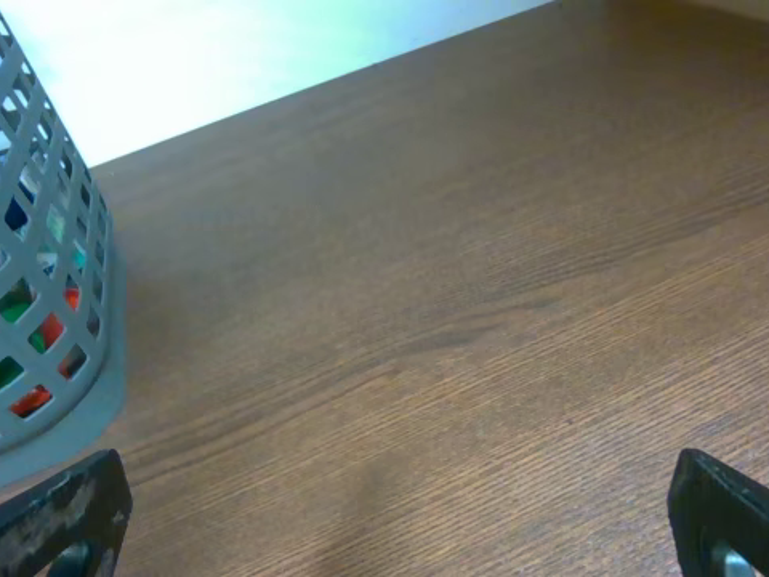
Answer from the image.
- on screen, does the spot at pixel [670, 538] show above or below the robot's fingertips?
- Below.
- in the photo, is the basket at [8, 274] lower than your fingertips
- No.
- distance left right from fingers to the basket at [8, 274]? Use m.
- 0.172m left.
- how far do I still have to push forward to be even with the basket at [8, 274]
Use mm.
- ~132mm.
